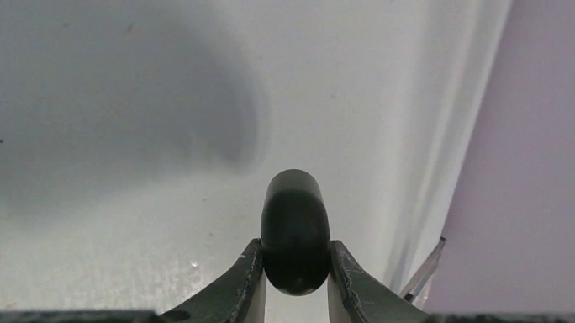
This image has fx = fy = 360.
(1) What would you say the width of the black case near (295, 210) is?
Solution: Around 2.4 centimetres.
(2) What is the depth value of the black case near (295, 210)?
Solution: Around 12.3 centimetres.
